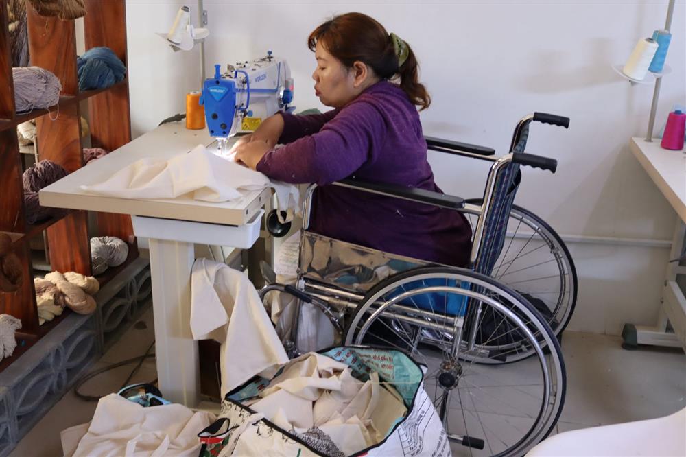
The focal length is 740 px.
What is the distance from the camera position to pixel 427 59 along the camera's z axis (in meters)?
2.45

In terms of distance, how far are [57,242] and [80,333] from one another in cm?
31

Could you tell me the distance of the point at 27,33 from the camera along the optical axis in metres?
2.30

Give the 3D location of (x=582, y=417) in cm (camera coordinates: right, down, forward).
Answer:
(71, 56, 218)

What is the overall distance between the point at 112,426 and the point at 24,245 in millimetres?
546

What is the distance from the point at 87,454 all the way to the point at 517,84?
1.69m

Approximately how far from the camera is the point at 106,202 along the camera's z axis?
5.41ft

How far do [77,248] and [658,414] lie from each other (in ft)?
6.06

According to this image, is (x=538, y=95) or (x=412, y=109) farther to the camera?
(x=538, y=95)

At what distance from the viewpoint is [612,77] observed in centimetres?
238

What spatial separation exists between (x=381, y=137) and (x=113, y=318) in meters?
1.17

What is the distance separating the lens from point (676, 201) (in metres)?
1.90

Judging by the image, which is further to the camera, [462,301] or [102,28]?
[102,28]

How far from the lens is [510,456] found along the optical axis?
1924mm

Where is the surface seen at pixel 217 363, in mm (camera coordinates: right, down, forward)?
(-362, 388, 2121)

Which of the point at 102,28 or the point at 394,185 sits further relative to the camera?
the point at 102,28

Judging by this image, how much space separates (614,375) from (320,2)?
156cm

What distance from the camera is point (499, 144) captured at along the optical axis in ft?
8.17

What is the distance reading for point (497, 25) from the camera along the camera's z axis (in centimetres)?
238

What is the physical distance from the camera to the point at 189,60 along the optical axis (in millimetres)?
2557

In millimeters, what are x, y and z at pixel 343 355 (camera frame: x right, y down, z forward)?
(1, 330, 1921)
